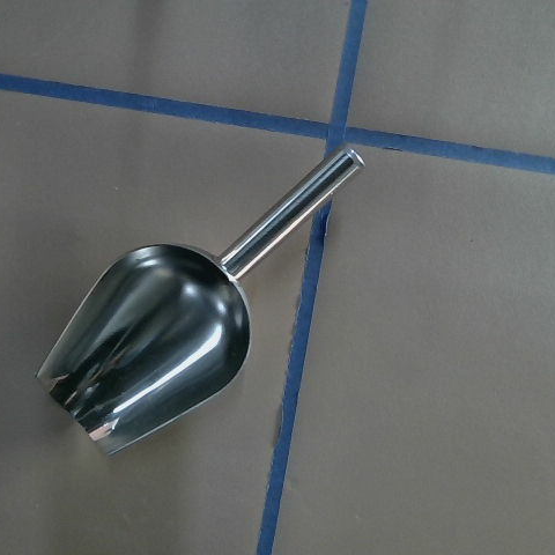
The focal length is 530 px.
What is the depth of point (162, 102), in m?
0.342
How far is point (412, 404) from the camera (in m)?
0.345
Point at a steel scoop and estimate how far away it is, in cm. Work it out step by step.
Pixel: (155, 340)
Endpoints: (75, 418), (347, 146)
Apparent size = √((347 - 75)² + (418 - 146)²) = 385 px
Physical size ≈ 23.2 cm
Depth = focal length · physical size / apparent size = 530 · 23.2 / 385 = 31.9 cm
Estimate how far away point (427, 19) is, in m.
0.332
